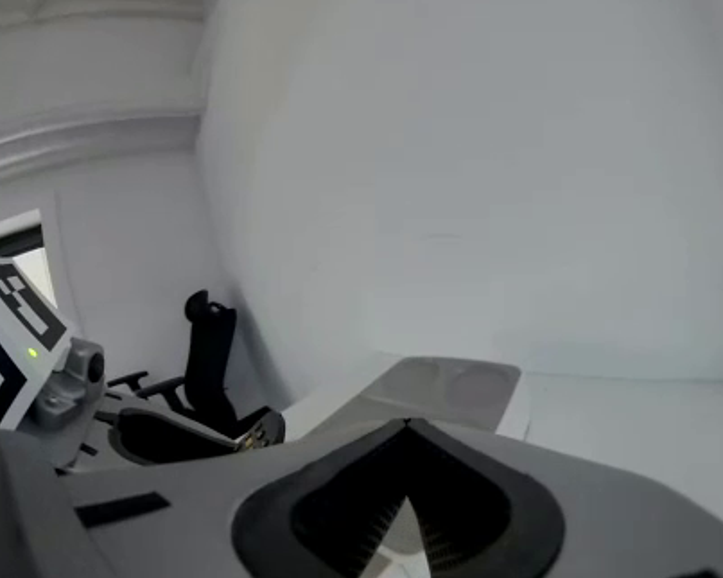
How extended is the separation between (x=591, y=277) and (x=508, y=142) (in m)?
0.222

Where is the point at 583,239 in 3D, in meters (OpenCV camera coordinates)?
(0.289, -0.067, 0.280)

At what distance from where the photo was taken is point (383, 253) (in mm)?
574

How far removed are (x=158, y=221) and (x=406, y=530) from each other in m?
2.030

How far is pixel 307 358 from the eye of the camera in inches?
41.13

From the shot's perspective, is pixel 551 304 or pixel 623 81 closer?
pixel 623 81

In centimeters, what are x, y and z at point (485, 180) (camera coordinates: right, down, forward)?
(18.2, -16.6, 36.3)

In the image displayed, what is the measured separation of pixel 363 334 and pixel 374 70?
60.9 centimetres

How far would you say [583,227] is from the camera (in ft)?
0.905

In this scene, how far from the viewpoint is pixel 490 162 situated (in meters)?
0.348

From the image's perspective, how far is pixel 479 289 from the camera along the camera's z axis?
424mm

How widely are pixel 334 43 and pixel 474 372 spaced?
722 mm

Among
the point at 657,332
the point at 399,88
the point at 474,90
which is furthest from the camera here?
the point at 399,88

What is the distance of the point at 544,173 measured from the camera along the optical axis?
11.62 inches

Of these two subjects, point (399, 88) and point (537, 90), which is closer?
point (537, 90)

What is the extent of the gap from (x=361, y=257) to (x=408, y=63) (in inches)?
16.08

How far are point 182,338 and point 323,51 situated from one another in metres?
1.762

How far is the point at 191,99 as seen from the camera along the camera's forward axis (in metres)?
1.265

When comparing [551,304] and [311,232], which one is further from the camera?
[311,232]

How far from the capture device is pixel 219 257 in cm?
166.0

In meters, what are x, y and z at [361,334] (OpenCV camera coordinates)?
(-0.001, 0.123, 0.723)

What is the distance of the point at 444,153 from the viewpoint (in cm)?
40.0

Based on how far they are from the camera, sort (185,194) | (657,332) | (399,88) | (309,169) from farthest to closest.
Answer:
(185,194) > (309,169) > (399,88) > (657,332)
